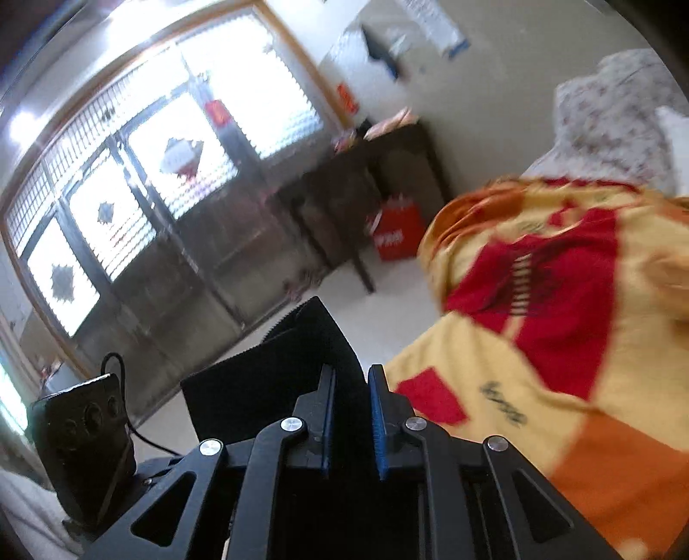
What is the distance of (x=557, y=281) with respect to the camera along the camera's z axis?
21.7 cm

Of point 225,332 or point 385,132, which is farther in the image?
point 225,332

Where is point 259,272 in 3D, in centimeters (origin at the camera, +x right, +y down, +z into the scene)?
(-72.7, -27.2, 213.6)

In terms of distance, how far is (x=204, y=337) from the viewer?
2079 millimetres

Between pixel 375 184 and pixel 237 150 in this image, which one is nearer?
pixel 237 150

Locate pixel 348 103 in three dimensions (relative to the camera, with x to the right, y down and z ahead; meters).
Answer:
(0.019, -1.640, 1.707)

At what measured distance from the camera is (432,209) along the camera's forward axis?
1.76 meters

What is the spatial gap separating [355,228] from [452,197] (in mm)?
884

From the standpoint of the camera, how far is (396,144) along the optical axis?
52.25 inches

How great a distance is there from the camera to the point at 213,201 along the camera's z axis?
1.80 m

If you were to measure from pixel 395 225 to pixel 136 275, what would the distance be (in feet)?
6.75

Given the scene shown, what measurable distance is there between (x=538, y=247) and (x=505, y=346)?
0.12m

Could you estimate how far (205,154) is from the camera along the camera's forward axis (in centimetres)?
162.8

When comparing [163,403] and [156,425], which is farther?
[163,403]

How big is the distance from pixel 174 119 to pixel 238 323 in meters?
1.87

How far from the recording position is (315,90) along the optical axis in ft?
5.62

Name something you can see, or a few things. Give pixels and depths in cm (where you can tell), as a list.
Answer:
- dark table (392,145): 132.2 cm
- black pants (276,379)
- red bag (394,233): 158.6 cm
- blanket (560,336): 19.7 cm

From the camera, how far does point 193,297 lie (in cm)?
196.1
